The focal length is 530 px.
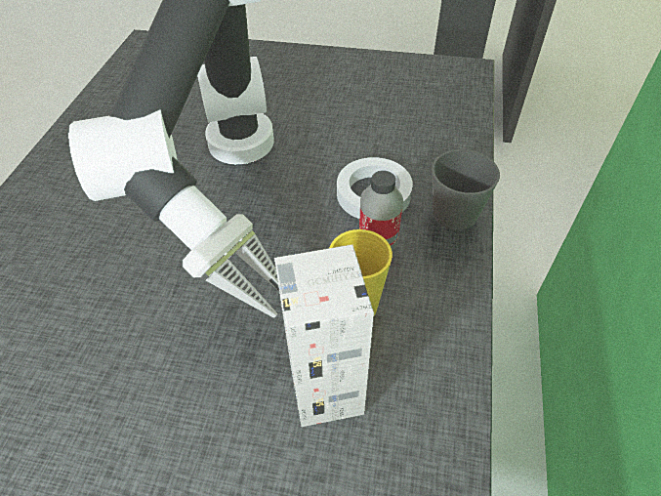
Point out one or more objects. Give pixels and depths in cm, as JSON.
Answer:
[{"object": "bottle", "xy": [382, 207], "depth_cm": 66.3}, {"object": "box", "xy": [326, 332], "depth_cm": 43.3}, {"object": "cup", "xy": [463, 179], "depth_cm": 76.6}]

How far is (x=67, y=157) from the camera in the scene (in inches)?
34.22

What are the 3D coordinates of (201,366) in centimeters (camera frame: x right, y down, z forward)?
(-15.3, 14.1, 62.3)

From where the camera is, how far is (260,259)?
0.588m

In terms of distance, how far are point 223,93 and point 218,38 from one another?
12.2 centimetres

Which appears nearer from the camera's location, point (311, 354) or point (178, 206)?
point (311, 354)

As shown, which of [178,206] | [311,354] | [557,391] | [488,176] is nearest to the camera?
[311,354]

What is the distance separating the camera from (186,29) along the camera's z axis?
0.542m

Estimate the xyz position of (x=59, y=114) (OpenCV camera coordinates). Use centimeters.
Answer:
(-114.0, -55.9, 218.3)

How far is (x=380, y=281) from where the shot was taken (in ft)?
1.940

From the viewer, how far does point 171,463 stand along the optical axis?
0.552 meters

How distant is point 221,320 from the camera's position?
0.663m

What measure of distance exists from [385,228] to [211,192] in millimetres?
290

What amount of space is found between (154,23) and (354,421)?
1.557ft

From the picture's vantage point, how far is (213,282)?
537 mm

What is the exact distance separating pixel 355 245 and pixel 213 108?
319 mm

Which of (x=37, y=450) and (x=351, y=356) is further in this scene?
(x=37, y=450)

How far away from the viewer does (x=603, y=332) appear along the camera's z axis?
1.042 meters
